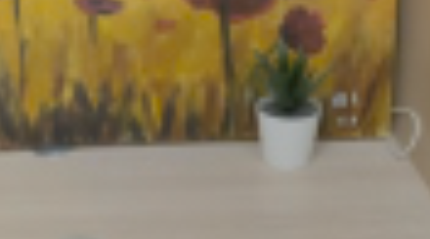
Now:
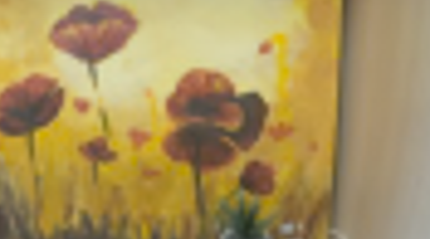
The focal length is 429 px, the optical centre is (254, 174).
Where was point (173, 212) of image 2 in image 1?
[193, 76]
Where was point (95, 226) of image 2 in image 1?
[91, 102]
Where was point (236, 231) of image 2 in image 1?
[277, 94]
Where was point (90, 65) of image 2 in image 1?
out of view
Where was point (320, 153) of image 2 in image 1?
[379, 3]
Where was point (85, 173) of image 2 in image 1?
[81, 31]
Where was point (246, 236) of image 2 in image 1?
[290, 97]
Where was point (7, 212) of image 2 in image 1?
out of view
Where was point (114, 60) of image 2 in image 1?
out of view
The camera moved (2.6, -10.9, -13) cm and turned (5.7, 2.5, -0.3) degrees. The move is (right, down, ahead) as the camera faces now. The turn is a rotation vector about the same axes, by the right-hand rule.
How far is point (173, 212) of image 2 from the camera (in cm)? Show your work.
Match in image 1: (193, 76)
Lens distortion: small
Without the rotation = (193, 76) rotated by (-5.7, -2.5, 0.3) degrees = (175, 119)
Shift in y = 119 − 212 = -93 px
Pixels from centre = 119 − 174 = -55 px
Depth = (focal length × move down − pixels from centre × move ahead) ÷ shift = (429 × (-10.9) − (-55) × (-13)) ÷ (-93) = (-4676.1 − 715) ÷ (-93) = -5391.1 ÷ (-93) = 58.0 cm
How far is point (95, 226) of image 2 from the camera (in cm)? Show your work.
Match in image 1: (91, 102)
Lens distortion: too large to triangulate
Estimated depth ≈ 56.7 cm
